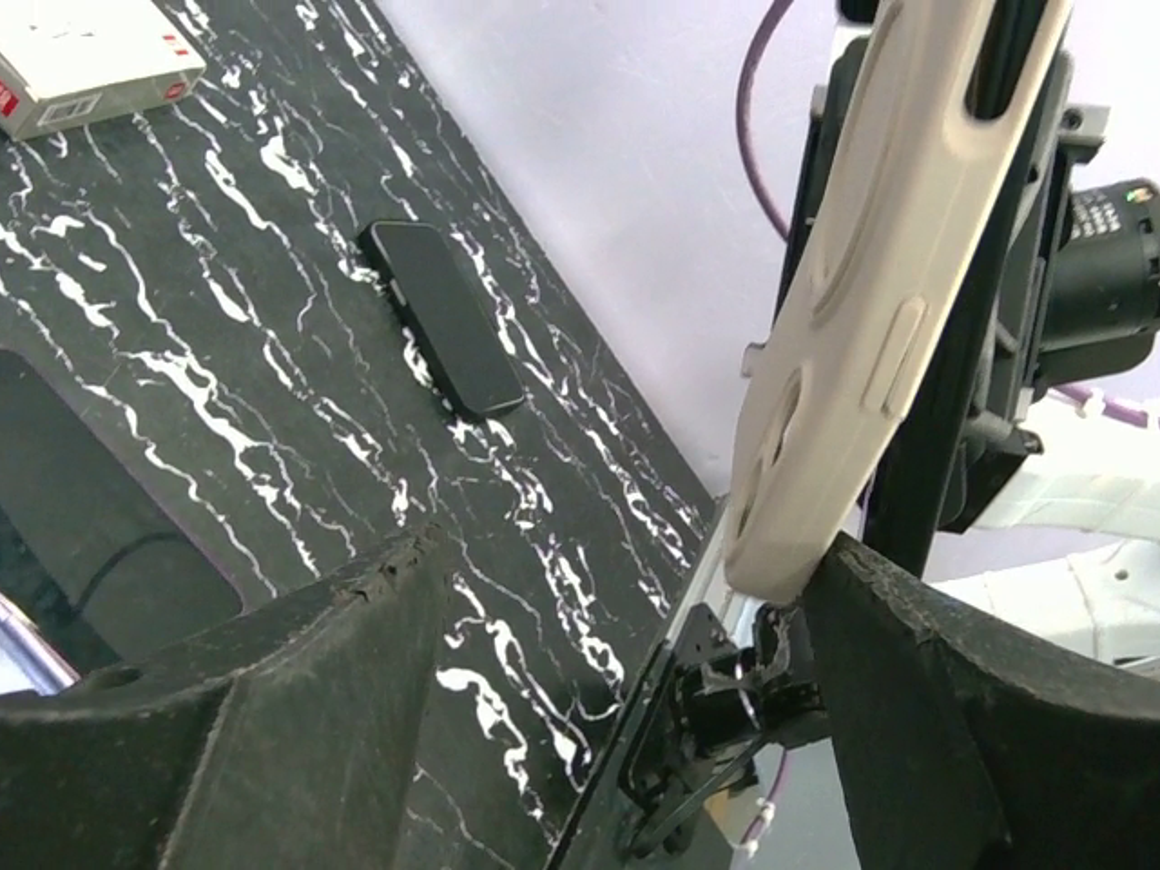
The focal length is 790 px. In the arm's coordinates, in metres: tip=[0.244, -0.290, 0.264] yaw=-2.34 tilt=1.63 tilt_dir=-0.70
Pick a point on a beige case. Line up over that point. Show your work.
Beige case: at (919, 164)
Going straight down, the gripper lands at: (624, 535)
Error right in the image ≈ -0.034 m (as if seen from straight overhead; perspective puts the point's pixel right of the landing spot)
Error up in the image ≈ -0.001 m
Image right, in the arm's axes = (cos(yaw), sin(yaw)) = (cos(-2.34), sin(-2.34)) = (-0.696, -0.718)
Image up, in the arm's axes = (-sin(yaw), cos(yaw)) = (0.718, -0.696)
Move = error right * image right + error up * image up = -0.034 * (-0.696, -0.718) + (-0.001) * (0.718, -0.696) = (0.023, 0.025) m
Target = tip + move = (0.244, -0.290) + (0.023, 0.025) = (0.267, -0.265) m
Distance to move = sqrt(0.023^2 + 0.025^2) = 0.034 m
Already lined up (within 0.02 m)? 0.034 >= 0.02, so no
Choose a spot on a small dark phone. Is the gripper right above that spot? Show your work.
Small dark phone: at (434, 289)
Going straight down, the gripper lands at: (624, 535)
Error right in the image ≈ 0.061 m (as if seen from straight overhead; perspective puts the point's pixel left of the landing spot)
Error up in the image ≈ 0.370 m
Image right, in the arm's axes = (cos(yaw), sin(yaw)) = (cos(-2.34), sin(-2.34)) = (-0.696, -0.718)
Image up, in the arm's axes = (-sin(yaw), cos(yaw)) = (0.718, -0.696)
Move = error right * image right + error up * image up = 0.061 * (-0.696, -0.718) + 0.370 * (0.718, -0.696) = (0.223, -0.301) m
Target = tip + move = (0.244, -0.290) + (0.223, -0.301) = (0.467, -0.591) m
Distance to move = sqrt(0.223^2 + (-0.301)^2) = 0.375 m
Lined up (within 0.02 m)? 0.375 >= 0.02, so no
